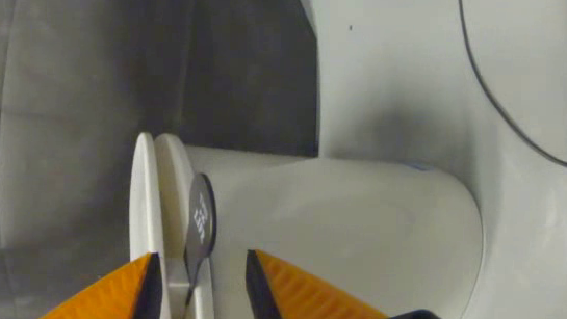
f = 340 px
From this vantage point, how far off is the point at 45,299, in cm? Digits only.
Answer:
48.7
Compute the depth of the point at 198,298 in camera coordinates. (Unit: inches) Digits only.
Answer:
5.8
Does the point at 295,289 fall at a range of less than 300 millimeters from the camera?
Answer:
Yes.
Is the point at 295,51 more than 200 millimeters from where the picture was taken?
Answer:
Yes.
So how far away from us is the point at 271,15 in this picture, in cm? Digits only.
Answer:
55.3
